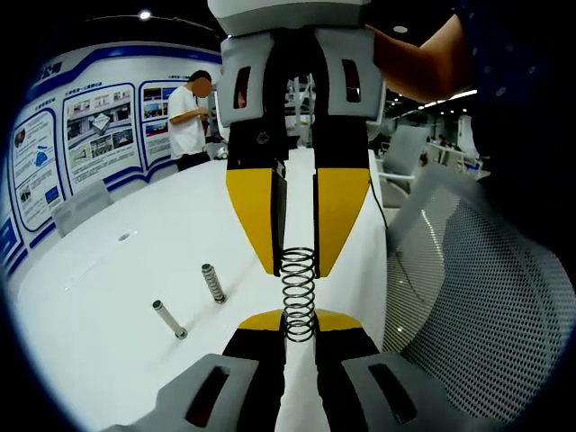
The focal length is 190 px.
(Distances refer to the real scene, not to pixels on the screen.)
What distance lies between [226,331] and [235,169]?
0.187 metres

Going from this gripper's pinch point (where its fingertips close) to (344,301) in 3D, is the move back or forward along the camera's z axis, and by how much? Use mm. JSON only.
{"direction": "forward", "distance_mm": 98}

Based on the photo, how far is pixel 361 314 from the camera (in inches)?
7.65

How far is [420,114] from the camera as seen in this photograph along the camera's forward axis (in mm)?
3682

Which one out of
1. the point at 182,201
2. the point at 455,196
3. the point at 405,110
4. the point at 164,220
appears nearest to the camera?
the point at 455,196

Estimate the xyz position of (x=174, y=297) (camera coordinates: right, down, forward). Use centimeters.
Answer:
(-17.0, 10.8, 21.6)

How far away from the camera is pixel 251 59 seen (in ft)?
0.219

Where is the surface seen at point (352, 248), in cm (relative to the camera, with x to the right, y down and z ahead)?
(9.7, 4.6, 30.7)

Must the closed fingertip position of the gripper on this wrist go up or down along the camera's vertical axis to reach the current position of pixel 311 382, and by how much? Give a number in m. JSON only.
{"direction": "down", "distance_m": 0.089}

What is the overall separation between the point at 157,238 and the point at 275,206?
1.368 feet

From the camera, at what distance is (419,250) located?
0.246 m

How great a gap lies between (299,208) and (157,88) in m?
2.387

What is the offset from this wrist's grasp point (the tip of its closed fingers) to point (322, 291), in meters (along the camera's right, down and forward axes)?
(0.033, 0.032, 0.117)

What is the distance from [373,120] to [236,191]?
0.205 feet

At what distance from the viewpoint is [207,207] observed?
1.614ft

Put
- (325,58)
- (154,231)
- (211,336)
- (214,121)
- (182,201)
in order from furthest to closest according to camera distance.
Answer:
(214,121)
(182,201)
(154,231)
(211,336)
(325,58)

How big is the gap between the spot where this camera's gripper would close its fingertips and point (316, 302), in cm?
11.1

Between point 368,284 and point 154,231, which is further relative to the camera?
point 154,231

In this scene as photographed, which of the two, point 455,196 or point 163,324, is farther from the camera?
point 455,196

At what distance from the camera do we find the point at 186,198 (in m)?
0.575

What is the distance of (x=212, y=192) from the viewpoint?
0.608 m

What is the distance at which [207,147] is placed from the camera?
1.321 meters

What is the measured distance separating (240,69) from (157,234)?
1.436 ft

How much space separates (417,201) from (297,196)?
1.039 feet

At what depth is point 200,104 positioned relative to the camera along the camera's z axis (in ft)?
6.804

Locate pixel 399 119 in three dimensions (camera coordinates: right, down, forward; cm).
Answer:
(274.9, -266.8, 392.6)
